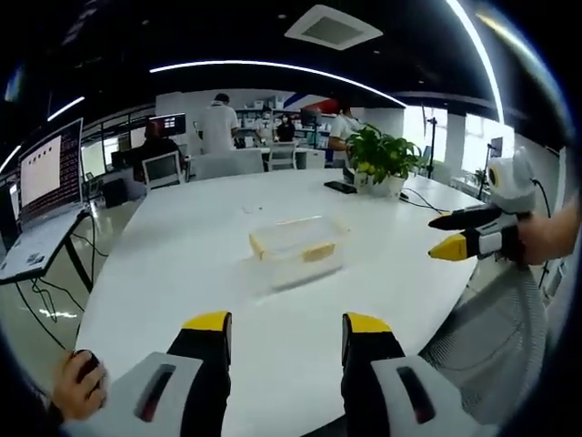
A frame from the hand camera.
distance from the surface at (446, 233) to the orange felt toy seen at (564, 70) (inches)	Orange felt toy not visible
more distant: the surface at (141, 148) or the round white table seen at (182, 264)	surface at (141, 148)
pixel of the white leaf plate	White leaf plate not found
